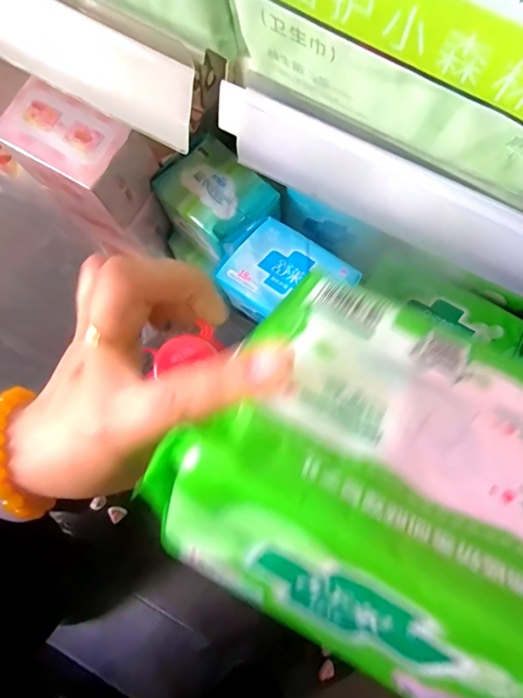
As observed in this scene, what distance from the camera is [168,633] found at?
1.858 ft

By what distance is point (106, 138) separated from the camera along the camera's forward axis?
29.6 cm

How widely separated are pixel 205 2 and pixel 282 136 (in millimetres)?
69

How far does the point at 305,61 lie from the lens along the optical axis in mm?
172

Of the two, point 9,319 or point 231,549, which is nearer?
point 231,549

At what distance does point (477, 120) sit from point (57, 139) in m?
0.277

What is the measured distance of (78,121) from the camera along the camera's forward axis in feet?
0.971

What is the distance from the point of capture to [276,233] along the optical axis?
33.4 centimetres

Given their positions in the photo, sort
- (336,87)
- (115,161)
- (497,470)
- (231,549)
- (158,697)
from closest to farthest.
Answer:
1. (497,470)
2. (231,549)
3. (336,87)
4. (115,161)
5. (158,697)

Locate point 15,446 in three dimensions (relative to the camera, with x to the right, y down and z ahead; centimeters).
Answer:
(-11.5, 4.6, 19.7)

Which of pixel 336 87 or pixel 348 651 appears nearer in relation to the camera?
pixel 348 651

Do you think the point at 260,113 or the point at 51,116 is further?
the point at 51,116

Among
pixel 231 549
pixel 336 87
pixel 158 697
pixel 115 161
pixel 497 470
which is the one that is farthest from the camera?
pixel 158 697

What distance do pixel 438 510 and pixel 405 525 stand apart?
11 millimetres

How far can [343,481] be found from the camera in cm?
11.1

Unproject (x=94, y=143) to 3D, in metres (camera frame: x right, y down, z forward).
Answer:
(-0.119, -0.146, 0.297)

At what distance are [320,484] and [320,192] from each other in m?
0.188

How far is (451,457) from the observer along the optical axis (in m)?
0.124

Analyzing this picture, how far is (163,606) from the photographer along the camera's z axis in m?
0.574

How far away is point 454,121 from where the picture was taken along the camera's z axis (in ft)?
0.515

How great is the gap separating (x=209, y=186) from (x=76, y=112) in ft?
0.344

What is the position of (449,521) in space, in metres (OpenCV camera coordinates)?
(0.049, 0.045, 0.110)

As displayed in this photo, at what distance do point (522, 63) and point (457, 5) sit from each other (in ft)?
0.084
